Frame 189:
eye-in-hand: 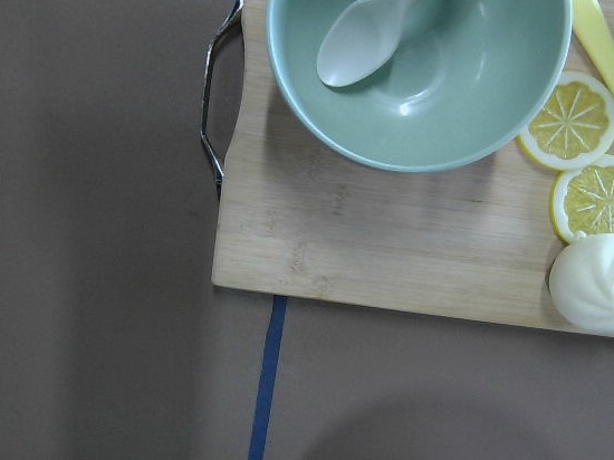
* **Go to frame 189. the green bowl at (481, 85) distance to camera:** 0.27 m
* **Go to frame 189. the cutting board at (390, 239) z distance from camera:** 0.32 m
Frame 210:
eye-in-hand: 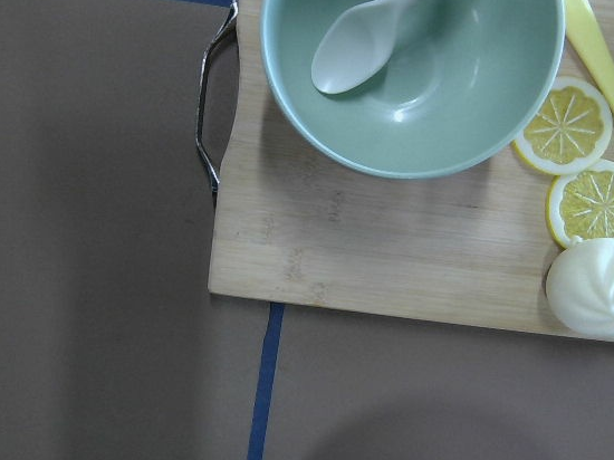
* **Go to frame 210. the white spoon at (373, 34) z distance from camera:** 0.27 m
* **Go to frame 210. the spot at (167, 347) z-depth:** 0.33 m
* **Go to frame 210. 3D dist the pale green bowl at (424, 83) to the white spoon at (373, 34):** 0.04 m
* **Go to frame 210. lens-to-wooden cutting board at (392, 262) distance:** 0.32 m
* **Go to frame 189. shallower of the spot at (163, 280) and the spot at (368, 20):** the spot at (368, 20)
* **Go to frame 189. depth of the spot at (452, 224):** 0.32 m
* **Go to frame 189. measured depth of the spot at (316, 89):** 0.27 m
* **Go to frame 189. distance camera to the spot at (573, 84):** 0.31 m
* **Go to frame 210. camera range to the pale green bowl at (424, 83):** 0.29 m
